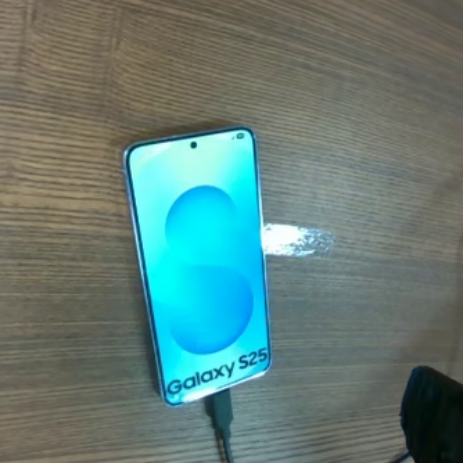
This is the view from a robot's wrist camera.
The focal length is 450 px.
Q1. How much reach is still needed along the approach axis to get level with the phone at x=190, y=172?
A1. 14.0 cm

